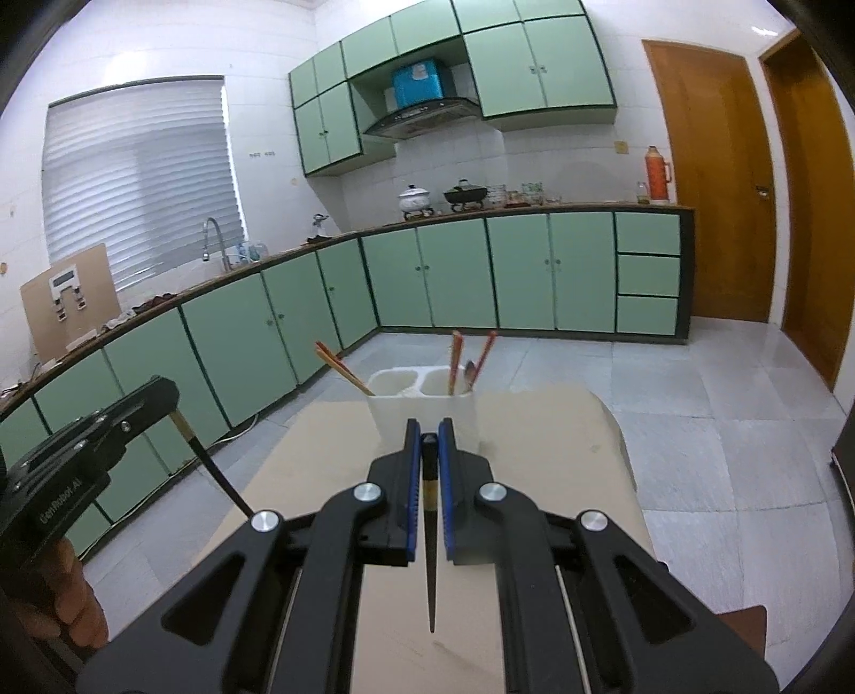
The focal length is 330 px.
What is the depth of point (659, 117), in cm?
129.5
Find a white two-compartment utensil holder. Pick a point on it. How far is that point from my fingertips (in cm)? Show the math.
Where the fingertips would meet: at (432, 440), depth ≈ 12.9 cm
White two-compartment utensil holder: at (407, 391), depth ≈ 42.1 cm
Forward = object depth − fingertip depth = 42.1 − 12.9 = 29.2 cm
Right of the fingertips ≈ -2.9 cm
Down from the fingertips ≈ 1.7 cm
Straight-line distance = √(forward² + right² + down²) = √(29.2² + (-2.9)² + 1.7²) = 29.4 cm
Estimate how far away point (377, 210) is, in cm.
260.6
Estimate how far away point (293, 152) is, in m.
2.133
